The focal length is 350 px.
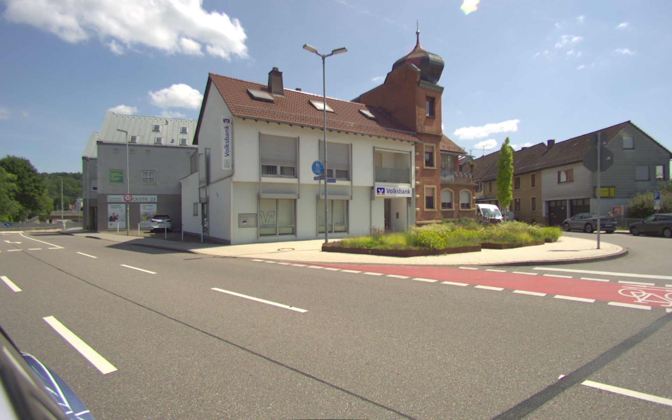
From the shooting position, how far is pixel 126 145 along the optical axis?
34.6 meters

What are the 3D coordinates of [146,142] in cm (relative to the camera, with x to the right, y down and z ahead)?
(-1882, -655, 3561)

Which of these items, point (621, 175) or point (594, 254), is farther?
point (621, 175)

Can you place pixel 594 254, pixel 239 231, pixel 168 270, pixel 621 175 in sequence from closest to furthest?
pixel 168 270, pixel 594 254, pixel 239 231, pixel 621 175

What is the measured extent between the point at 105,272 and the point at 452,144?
28.3 metres

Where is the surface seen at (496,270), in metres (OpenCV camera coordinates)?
(4.14, 1.50, 8.71)

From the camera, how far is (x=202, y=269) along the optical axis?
10.4 metres

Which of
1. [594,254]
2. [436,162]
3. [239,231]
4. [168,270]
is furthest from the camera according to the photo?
[436,162]

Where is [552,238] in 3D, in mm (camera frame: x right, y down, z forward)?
(10610, 1380, 16712)

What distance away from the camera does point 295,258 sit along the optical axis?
12.4 metres

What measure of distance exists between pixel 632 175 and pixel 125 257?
135ft

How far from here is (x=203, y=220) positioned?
22844 mm

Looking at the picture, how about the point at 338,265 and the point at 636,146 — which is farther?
the point at 636,146

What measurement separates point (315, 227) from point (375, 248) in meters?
7.54

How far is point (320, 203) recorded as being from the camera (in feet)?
66.1

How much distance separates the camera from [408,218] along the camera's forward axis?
76.1 ft

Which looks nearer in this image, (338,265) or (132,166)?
(338,265)

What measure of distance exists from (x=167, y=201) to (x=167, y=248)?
20.6 meters

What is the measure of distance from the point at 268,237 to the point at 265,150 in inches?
169

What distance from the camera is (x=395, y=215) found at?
2407cm

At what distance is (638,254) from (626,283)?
7.07 m

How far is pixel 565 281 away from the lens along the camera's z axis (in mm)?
7162

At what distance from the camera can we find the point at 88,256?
47.3 feet
